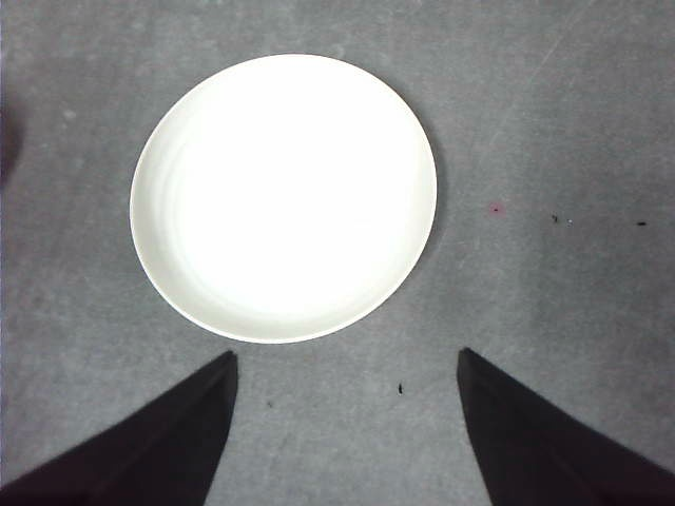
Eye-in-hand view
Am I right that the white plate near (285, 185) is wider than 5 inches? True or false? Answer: true
